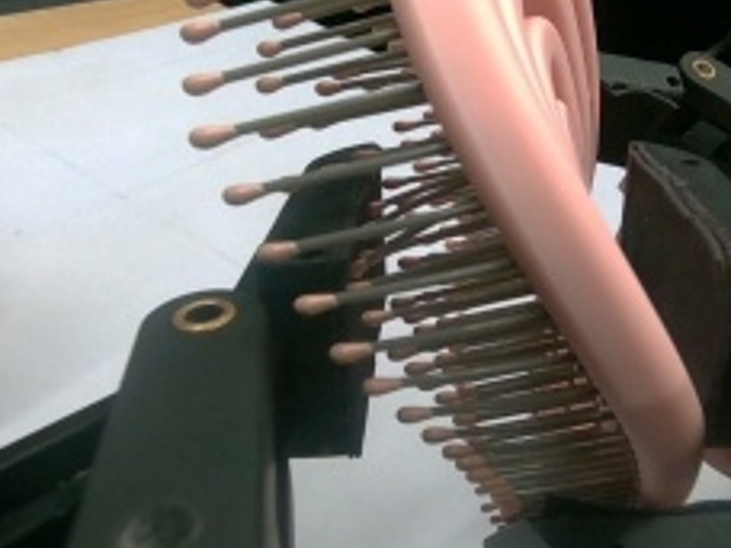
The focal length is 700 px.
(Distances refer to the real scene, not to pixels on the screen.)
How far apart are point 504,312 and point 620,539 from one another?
0.034 metres

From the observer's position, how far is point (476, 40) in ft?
0.196

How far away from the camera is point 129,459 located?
5.9 centimetres

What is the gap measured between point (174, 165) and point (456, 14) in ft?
1.186

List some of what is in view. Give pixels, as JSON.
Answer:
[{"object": "bristles", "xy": [319, 116]}]

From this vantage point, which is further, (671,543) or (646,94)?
(646,94)

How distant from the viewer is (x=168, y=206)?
371 mm

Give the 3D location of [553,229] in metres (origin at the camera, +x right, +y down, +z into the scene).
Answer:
(0.017, -0.004, 0.061)

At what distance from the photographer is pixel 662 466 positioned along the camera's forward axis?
0.072 meters

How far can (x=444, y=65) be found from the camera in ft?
0.194

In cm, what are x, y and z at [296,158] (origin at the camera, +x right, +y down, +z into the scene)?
(-4.0, -7.0, 43.0)

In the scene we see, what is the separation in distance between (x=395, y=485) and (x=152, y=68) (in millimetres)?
341

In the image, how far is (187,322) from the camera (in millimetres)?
77

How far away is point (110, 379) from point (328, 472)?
91mm

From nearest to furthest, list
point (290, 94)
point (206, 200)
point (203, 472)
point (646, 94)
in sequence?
point (203, 472) < point (646, 94) < point (206, 200) < point (290, 94)

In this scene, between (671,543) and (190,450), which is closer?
(190,450)

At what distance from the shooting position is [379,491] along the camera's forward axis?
10.30 inches

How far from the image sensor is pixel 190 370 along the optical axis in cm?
6.9
